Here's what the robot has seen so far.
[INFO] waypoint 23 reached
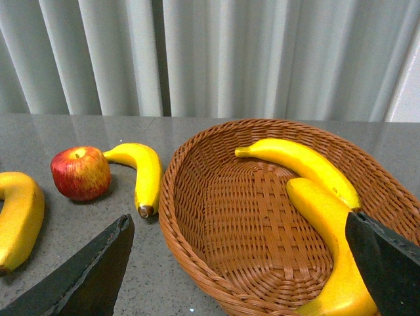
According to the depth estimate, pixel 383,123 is 62.4 cm from the camera.
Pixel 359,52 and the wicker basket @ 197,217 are 54.6 cm apart.
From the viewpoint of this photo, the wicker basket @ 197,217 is 30.5 cm away.
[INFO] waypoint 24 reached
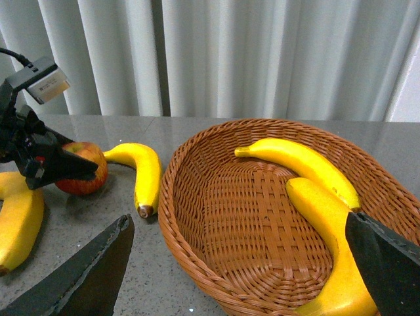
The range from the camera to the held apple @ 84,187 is 33.8 cm.
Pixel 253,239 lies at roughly 28.6 cm from the camera.
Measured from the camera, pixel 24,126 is 26.5 cm away.
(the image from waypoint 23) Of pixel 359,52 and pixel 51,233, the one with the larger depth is pixel 359,52.
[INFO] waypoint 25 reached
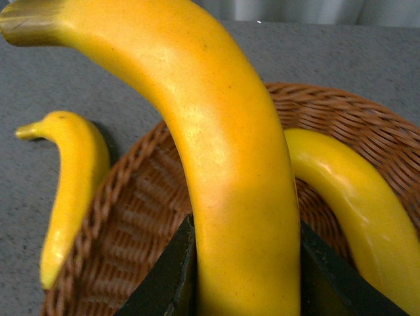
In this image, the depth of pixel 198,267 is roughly 7.8 cm.
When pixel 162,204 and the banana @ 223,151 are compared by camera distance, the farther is pixel 162,204.
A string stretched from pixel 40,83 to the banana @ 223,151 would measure 38.0 cm.
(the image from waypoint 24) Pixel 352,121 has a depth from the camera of 63.3 cm.
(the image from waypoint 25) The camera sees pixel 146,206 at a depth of 20.4 cm.
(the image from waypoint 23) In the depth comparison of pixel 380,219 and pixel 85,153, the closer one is pixel 380,219.
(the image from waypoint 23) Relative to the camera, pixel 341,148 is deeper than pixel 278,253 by 10.2 cm.
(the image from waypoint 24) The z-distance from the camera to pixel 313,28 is 56.7 cm.
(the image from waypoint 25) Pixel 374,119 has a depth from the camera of 19.0 cm.
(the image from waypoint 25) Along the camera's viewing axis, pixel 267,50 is 33.5 cm out.
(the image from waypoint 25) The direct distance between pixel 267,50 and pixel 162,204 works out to 24.2 cm.
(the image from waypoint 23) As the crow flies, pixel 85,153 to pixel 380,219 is 36.5 cm.
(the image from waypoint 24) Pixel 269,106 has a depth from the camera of 65.0 cm.
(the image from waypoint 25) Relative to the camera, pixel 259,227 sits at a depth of 7.0 cm.
